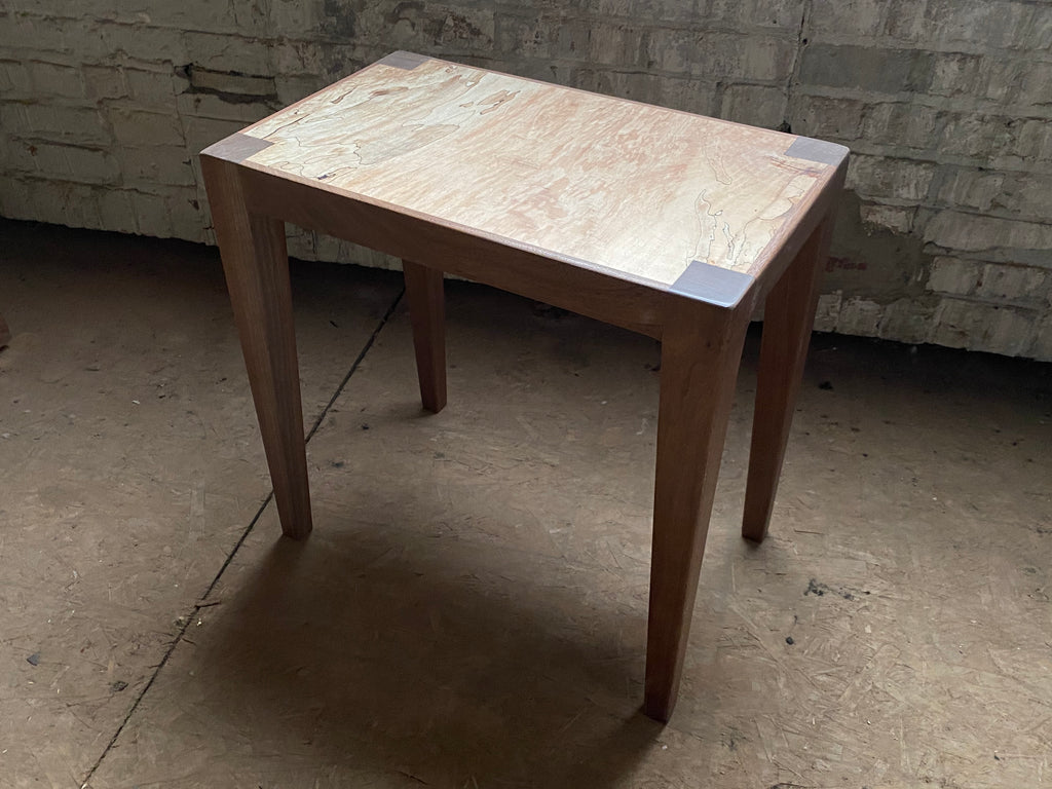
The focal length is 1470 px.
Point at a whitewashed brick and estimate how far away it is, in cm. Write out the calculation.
Position in the image: (982, 326)
Opposite edges: (934, 320), (1035, 333)
Size in the image = √((1035 - 934)² + (333 - 320)²) = 102 px
Actual size ≈ 16.3 cm
Distance = focal length × actual size / size in the image = 1470 × 16.3 / 102 = 234.9 cm
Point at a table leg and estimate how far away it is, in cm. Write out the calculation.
Position in the image: (685, 479)
Opposite edges: (660, 718), (707, 305)
Size in the image = √((707 - 660)² + (718 - 305)²) = 416 px
Actual size ≈ 45.3 cm
Distance = focal length × actual size / size in the image = 1470 × 45.3 / 416 = 160.1 cm
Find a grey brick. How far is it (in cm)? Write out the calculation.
Position in the image: (865, 68)
Opposite edges: (800, 64), (930, 71)
Size in the image = √((930 - 800)² + (71 - 64)²) = 130 px
Actual size ≈ 19.0 cm
Distance = focal length × actual size / size in the image = 1470 × 19.0 / 130 = 214.8 cm
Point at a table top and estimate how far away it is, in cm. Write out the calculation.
Position in the image: (550, 168)
Opposite edges: (218, 147), (806, 205)
Size in the image = √((806 - 218)² + (205 - 147)²) = 591 px
Actual size ≈ 69.9 cm
Distance = focal length × actual size / size in the image = 1470 × 69.9 / 591 = 173.9 cm
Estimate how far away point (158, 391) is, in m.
2.337
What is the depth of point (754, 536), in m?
2.073
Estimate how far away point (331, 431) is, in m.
2.269
